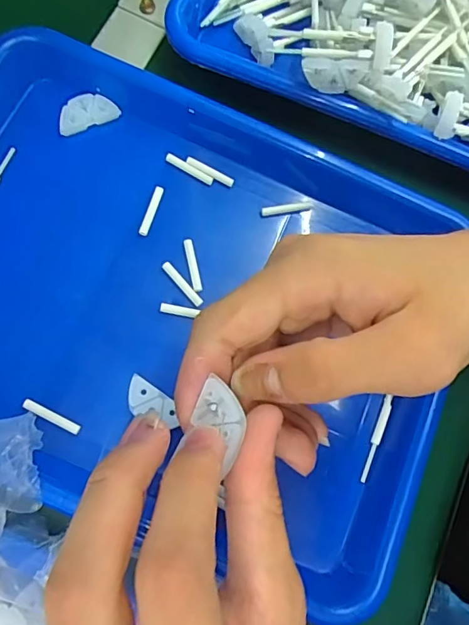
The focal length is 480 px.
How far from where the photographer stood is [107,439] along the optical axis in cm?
27.1

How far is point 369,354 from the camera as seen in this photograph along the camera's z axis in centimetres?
15.4

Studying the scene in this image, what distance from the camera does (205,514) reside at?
0.13 meters

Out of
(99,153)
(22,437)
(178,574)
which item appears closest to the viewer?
(178,574)

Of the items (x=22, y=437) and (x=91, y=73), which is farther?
(x=91, y=73)

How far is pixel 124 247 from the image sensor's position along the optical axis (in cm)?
29.8

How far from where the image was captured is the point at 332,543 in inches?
10.57

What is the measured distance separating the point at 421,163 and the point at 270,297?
0.21 m

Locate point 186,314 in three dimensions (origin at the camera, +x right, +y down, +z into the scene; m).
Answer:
(-0.029, 0.001, 0.291)

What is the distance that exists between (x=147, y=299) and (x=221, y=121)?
0.397 ft

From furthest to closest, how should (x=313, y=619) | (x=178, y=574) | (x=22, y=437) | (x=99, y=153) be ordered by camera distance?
(x=99, y=153) → (x=313, y=619) → (x=22, y=437) → (x=178, y=574)

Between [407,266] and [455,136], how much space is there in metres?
0.19

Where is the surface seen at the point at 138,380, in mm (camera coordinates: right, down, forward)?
(-55, 39, 277)

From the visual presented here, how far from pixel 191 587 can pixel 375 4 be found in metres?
0.35

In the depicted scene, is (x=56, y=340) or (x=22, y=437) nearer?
(x=22, y=437)

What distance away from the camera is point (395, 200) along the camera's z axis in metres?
0.30

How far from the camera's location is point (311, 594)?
24.8 cm

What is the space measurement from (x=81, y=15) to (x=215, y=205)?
206mm

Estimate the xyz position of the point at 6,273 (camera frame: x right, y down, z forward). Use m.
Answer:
(-0.133, -0.023, 0.281)

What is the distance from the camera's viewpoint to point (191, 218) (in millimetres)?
306

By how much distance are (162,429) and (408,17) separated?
1.007 feet

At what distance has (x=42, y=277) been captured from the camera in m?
0.29

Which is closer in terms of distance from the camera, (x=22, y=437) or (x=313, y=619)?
(x=22, y=437)
